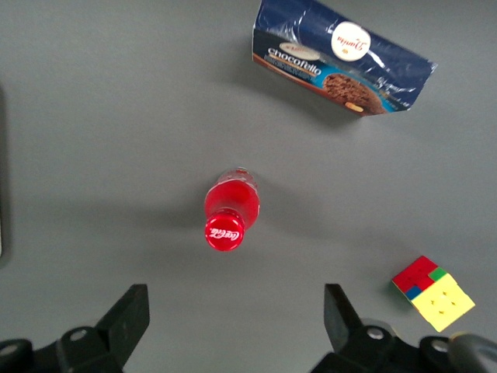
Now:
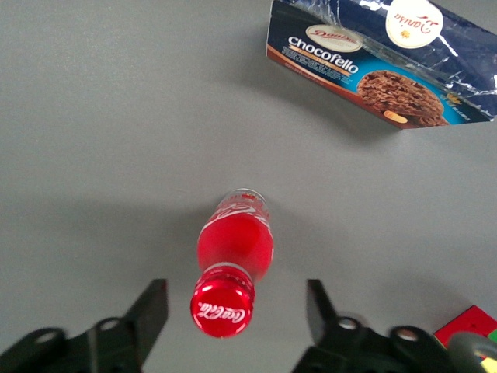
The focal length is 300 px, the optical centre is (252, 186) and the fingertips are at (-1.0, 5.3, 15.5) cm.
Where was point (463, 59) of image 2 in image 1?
[386, 67]
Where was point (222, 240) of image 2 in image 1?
[223, 195]
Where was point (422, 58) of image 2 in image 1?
[358, 67]
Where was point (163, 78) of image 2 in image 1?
[170, 79]
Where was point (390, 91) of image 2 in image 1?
[346, 88]
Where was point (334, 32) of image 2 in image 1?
[299, 47]
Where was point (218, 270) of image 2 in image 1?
[221, 210]
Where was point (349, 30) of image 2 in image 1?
[307, 48]
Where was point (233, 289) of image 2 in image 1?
[231, 219]
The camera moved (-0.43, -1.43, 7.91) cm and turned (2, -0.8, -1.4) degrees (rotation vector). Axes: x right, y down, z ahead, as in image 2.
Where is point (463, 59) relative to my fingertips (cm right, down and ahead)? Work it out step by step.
Same point in image 1: (386, 67)
Lens distortion: small
With the camera's turn undone = (386, 67) rotated by (-2, 0.8, 1.4) degrees = (392, 82)
Parallax in x = 392 - 463 = -71 px
Pixels from centre = 392 - 252 = 140 px
Depth = (focal length × move right - pixels from centre × move ahead) / parallax = (300 × (-0.43) - 140 × 7.91) / (-71) = (-129 - 1107.4) / (-71) = -1236.4 / (-71) = 17.4 cm
Right of the camera ≈ 12.4 cm
Down from the camera ≈ -7.5 cm
Offset = (right, down, depth) - fingertips = (12.4, -7.5, 17.4) - (-1.0, 5.3, 15.5) = (13.4, -12.8, 1.9) cm
If I closed now, would that point be between the fingertips? no
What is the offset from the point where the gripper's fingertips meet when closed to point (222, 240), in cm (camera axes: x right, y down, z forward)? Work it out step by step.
Same point in image 1: (223, 195)
Lens distortion: small
With the camera's turn undone = (223, 195) rotated by (-2, 0.8, 1.4) degrees = (227, 205)
Parallax in y = 205 - 240 = -35 px
Pixels from centre = 205 - 186 = 19 px
Depth = (focal length × move down - pixels from centre × move ahead) / parallax = (300 × (-1.43) - 19 × 7.91) / (-35) = (-429 - 150.29) / (-35) = -579.29 / (-35) = 16.6 cm
Right of the camera = (x - centre x) × depth / focal length = (222 - 252) × 16.6 / 300 = -1.7 cm
Down from the camera = (y - centre y) × depth / focal length = (240 - 186) × 16.6 / 300 = 3.0 cm
Offset = (right, down, depth) - fingertips = (-1.7, 3.0, 16.6) - (-1.0, 5.3, 15.5) = (-0.7, -2.3, 1.1) cm
If I closed now, would that point be between the fingertips? no
